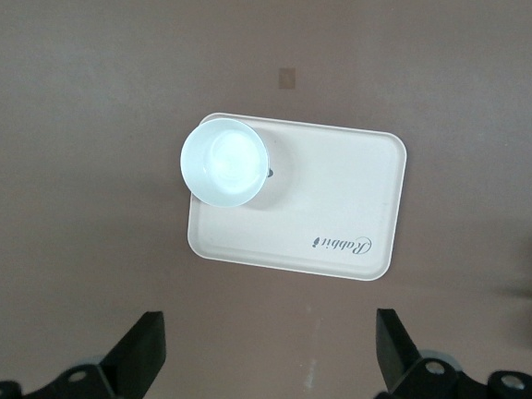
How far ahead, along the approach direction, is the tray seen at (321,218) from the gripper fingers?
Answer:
About 0.366m along the axis.
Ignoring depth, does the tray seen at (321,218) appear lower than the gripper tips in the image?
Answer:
No.
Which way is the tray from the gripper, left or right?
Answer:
Right, judging by the image.
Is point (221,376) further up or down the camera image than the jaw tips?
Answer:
In the camera image, point (221,376) appears further down.
